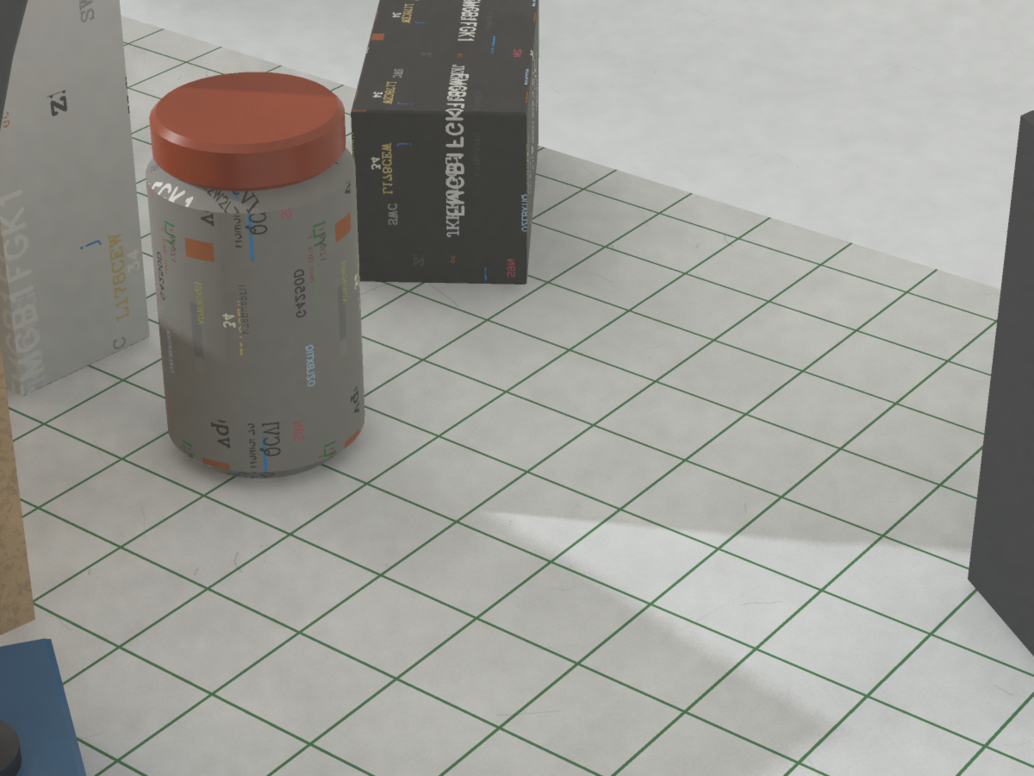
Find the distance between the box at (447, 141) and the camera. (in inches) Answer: about 32.7 inches
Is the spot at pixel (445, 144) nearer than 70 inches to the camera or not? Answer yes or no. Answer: yes
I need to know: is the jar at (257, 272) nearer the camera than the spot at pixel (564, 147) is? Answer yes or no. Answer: yes
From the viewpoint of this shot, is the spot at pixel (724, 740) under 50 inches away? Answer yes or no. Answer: yes
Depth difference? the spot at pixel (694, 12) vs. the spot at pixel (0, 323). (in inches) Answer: about 96.6 inches
